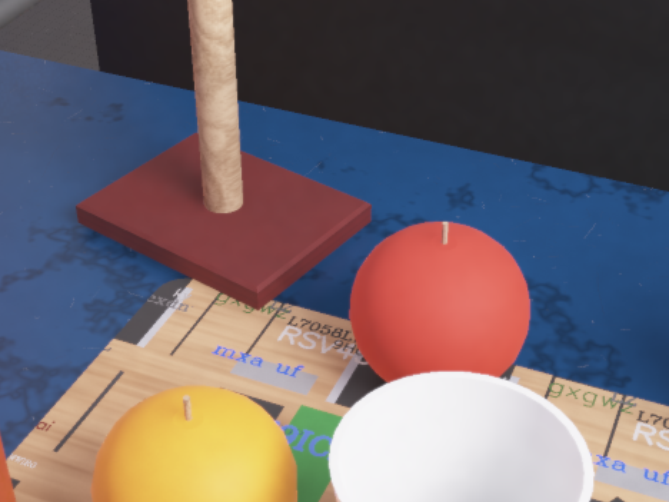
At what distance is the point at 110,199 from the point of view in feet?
2.06

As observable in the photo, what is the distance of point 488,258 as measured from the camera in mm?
493

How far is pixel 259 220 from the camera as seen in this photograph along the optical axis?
24.09 inches

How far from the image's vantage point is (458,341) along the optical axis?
0.48 meters

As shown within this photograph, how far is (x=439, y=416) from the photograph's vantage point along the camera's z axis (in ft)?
1.39

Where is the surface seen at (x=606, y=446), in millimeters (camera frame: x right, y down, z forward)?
(118, 85, 500)

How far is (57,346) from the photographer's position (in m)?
0.56

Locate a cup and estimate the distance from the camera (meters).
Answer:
(456, 501), 0.441 meters

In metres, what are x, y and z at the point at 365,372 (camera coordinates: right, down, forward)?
(0.014, 0.057, 0.539)

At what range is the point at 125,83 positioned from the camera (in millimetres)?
769

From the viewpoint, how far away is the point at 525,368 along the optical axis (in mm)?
541
